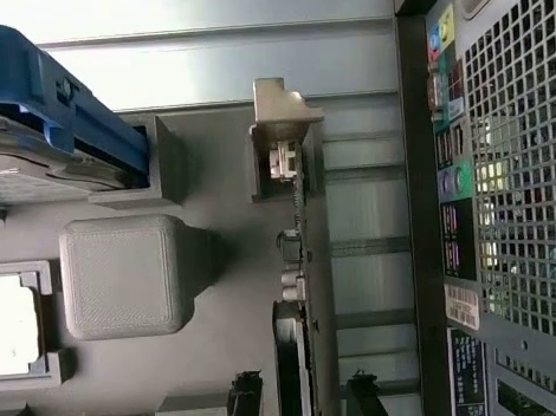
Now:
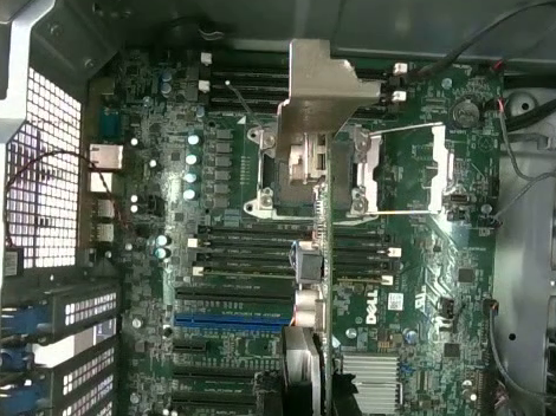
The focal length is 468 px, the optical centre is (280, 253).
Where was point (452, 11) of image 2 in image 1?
out of view
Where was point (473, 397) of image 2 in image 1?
out of view
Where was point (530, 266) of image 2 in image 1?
out of view
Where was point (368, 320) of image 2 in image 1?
out of view
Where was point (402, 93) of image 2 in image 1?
out of view
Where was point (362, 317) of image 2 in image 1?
out of view
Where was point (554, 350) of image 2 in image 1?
out of view
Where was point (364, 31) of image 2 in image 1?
out of view
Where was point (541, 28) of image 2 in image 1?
out of view
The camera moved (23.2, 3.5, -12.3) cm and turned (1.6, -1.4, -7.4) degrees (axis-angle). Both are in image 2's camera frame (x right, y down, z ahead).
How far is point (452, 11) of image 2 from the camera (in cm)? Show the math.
In image 1: out of view, so can't triangulate
Depth: about 28.5 cm
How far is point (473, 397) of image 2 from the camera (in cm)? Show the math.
In image 1: out of view, so can't triangulate
Depth: about 34.9 cm
